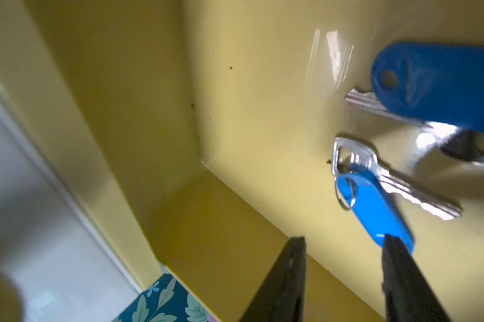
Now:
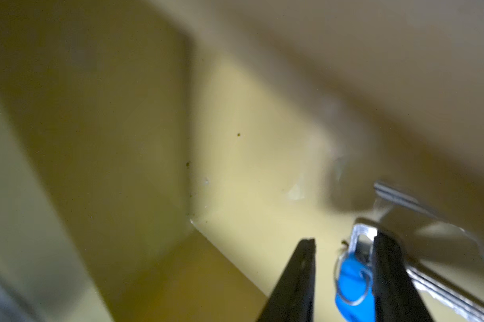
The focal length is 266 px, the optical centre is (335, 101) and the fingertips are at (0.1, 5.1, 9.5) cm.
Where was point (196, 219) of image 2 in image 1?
[206, 159]
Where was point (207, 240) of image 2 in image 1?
[216, 180]
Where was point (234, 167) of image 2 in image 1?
[231, 104]
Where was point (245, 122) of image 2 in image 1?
[237, 54]
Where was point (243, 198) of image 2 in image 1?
[244, 137]
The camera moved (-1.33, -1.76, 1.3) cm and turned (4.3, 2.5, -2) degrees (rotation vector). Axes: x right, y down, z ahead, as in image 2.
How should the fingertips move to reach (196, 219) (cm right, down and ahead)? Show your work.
Same point in image 1: (206, 159)
Lens distortion: small, but non-square pixels can throw off triangulation
Estimated depth ≈ 16.0 cm
Right of the camera ≈ -8.4 cm
Down from the camera ≈ 6.7 cm
From the fingertips = (right, down, depth) - fingertips = (-8.4, 6.7, 16.0) - (0.1, 5.1, 9.5) = (-8.5, 1.6, 6.5) cm
If I closed now, would that point be between the fingertips? no
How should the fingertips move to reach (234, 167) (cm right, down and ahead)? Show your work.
Same point in image 1: (231, 104)
Lens distortion: small, but non-square pixels can throw off triangulation
Estimated depth ≈ 12.4 cm
Right of the camera ≈ -4.8 cm
Down from the camera ≈ 2.9 cm
From the fingertips = (right, down, depth) - fingertips = (-4.8, 2.9, 12.4) - (0.1, 5.1, 9.5) = (-4.9, -2.2, 2.9) cm
If I closed now, would that point be between the fingertips? no
